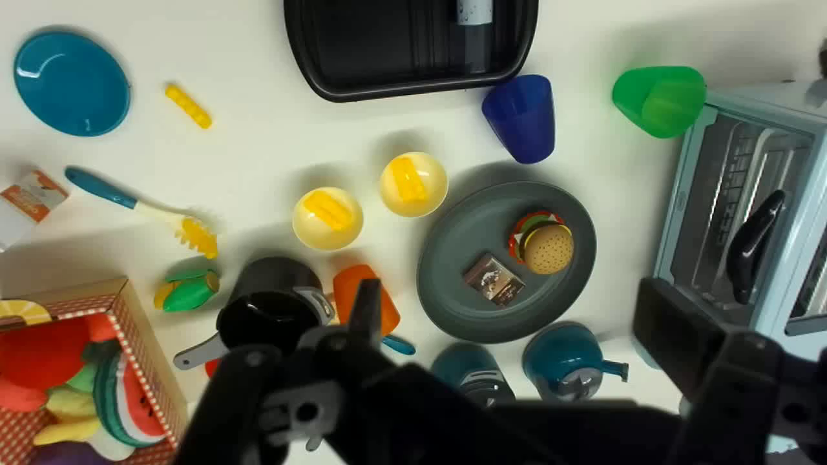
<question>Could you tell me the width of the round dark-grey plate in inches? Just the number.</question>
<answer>9.9</answer>
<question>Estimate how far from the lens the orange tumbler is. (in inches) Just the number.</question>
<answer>23.3</answer>
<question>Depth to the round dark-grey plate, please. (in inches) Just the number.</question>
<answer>24.8</answer>
